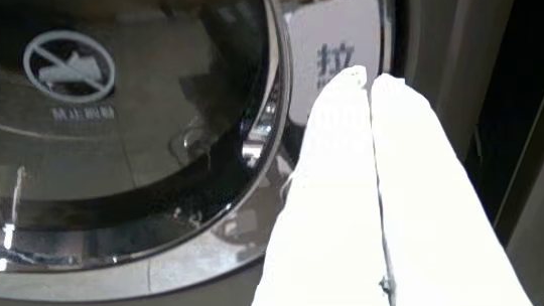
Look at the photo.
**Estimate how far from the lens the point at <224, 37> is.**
37.3 cm.

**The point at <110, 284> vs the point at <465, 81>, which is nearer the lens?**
The point at <465, 81>.

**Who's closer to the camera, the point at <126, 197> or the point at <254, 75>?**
The point at <254, 75>.

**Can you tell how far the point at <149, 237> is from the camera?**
52.0 cm.

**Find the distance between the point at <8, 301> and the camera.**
61.7 cm.

